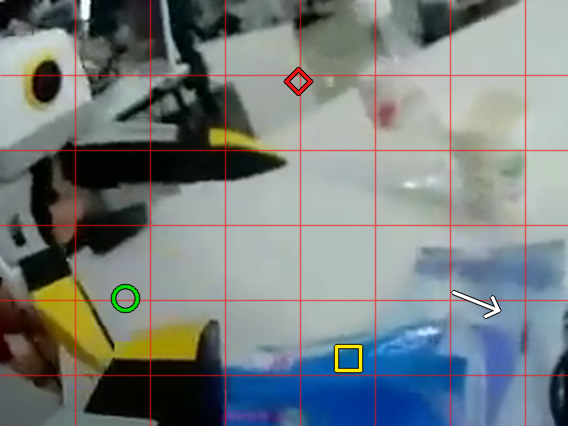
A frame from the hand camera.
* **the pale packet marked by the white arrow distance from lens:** 8 inches
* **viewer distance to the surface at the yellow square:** 8 inches
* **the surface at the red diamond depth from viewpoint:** 83 inches
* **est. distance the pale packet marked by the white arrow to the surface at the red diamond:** 80 inches
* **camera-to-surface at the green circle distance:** 16 inches
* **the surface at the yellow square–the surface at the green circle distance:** 12 inches
